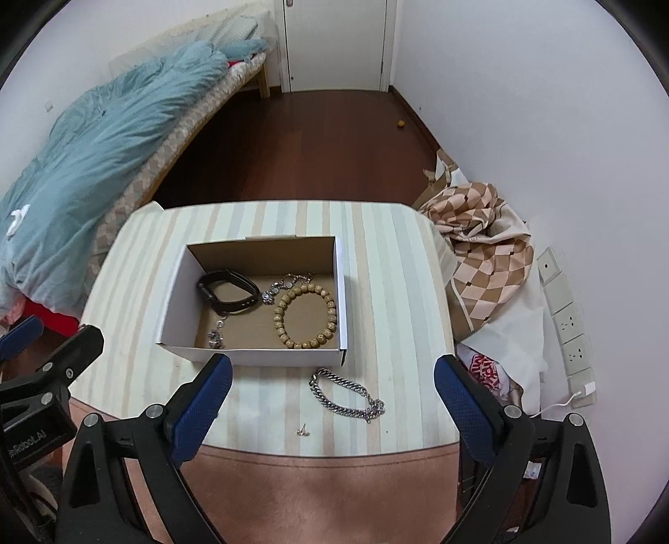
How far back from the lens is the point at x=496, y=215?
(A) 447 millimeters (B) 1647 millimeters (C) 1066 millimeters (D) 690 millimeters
D
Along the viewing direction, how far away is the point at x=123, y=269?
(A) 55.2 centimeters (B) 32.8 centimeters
B
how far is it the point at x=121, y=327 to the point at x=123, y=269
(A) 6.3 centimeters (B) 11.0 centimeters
B
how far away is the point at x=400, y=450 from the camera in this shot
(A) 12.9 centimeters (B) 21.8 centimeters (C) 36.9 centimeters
B
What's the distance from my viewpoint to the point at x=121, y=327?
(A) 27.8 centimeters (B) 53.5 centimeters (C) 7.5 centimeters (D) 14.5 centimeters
A
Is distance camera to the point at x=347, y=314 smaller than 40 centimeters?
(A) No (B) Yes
B
